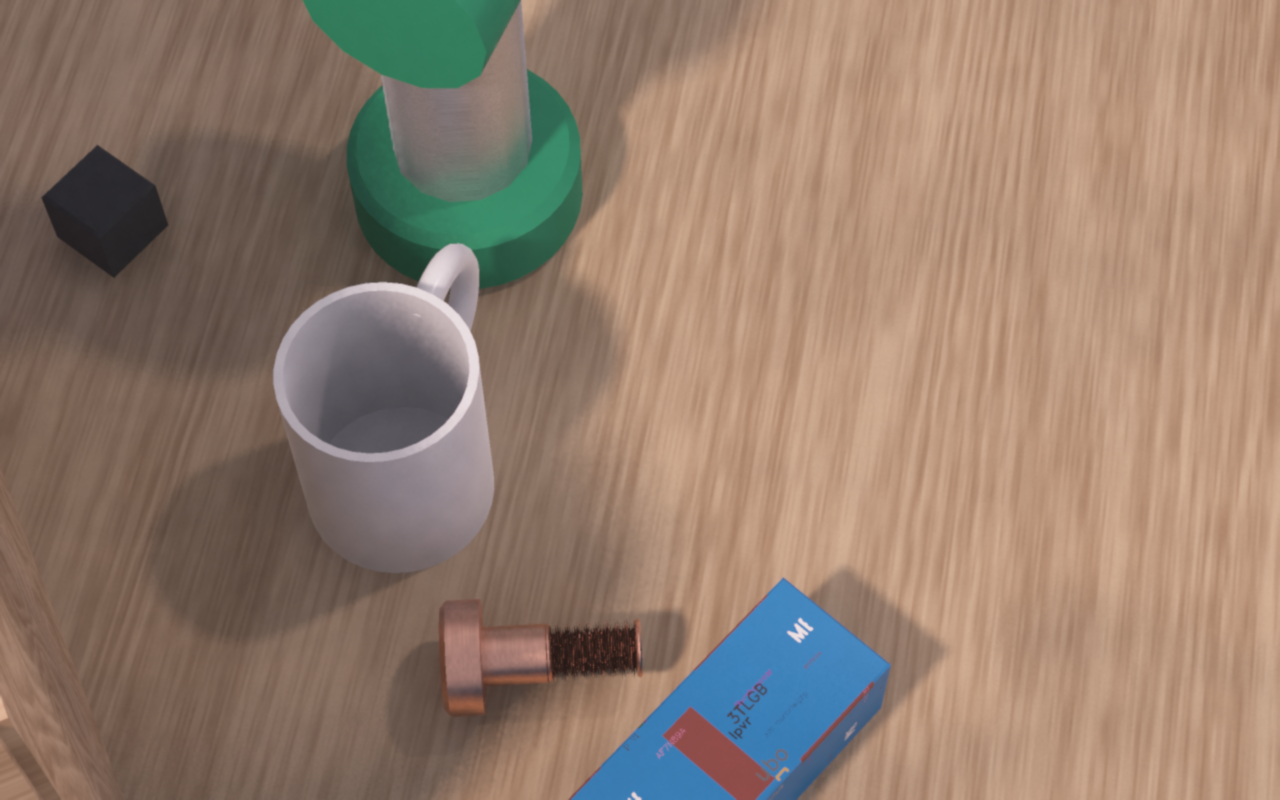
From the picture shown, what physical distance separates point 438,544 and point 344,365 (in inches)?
2.69

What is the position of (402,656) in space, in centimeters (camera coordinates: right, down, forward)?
(-8.0, 8.6, 80.7)

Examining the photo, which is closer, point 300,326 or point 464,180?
point 300,326

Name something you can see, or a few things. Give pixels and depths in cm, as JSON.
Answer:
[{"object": "cube", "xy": [105, 211], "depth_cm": 85.7}]

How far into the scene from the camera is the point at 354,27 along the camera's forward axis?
0.759 metres

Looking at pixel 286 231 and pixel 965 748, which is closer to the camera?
pixel 965 748

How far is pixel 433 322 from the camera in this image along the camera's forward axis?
30.94 inches

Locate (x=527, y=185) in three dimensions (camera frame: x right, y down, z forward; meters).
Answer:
(-0.040, -0.076, 0.855)

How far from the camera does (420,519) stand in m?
0.789

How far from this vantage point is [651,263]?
2.887 ft

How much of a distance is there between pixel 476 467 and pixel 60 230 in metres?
0.197

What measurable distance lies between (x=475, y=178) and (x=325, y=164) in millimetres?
87

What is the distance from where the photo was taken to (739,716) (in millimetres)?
754

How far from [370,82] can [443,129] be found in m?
0.117

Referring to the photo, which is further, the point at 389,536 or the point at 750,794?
the point at 389,536

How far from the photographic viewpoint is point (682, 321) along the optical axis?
868 mm

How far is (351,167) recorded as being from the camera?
0.861m

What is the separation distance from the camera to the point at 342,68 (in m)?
0.922
